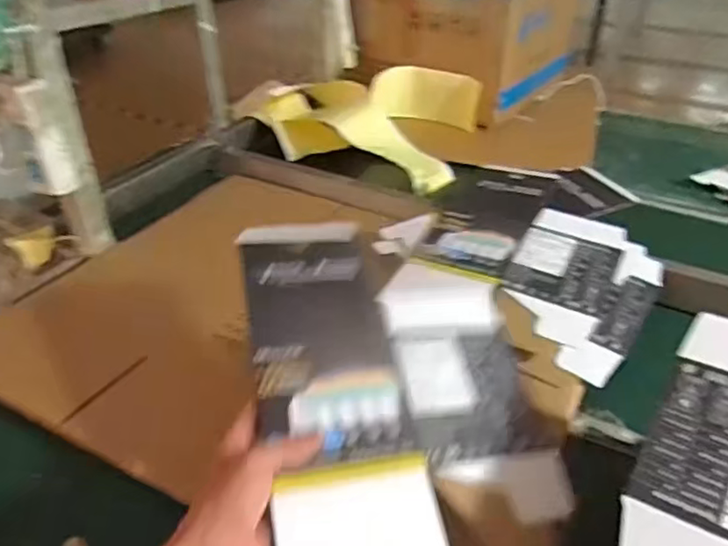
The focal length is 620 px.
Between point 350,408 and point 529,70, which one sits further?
point 529,70

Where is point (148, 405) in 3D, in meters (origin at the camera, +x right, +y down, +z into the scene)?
(-0.213, 0.131, 0.631)

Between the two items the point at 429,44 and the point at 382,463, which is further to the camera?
the point at 429,44

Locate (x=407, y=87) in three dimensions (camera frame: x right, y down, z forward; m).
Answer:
(0.082, -0.343, 1.147)

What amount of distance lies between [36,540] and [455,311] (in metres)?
0.405

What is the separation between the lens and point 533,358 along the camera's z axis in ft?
2.116

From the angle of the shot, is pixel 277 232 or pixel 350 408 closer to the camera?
pixel 350 408

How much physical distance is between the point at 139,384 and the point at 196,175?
476 mm

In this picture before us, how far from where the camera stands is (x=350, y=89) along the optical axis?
47.50 inches

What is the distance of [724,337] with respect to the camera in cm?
46.9

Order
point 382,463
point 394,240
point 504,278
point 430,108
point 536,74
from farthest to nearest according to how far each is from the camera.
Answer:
point 536,74 → point 430,108 → point 394,240 → point 504,278 → point 382,463

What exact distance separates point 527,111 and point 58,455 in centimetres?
106.6

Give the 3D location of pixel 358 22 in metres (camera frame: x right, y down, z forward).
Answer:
(-0.009, -0.478, 1.190)

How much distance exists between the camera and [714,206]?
987 mm

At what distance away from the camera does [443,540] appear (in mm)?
443

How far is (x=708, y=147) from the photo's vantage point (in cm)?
117.1

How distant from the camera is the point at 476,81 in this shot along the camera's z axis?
45.23 inches

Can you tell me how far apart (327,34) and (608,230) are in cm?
68.4

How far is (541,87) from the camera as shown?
1.347 meters

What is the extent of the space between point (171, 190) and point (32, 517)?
0.583 meters

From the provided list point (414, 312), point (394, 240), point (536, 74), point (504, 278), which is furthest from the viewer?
point (536, 74)

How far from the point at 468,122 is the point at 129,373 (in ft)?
2.554

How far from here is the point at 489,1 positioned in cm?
108.6
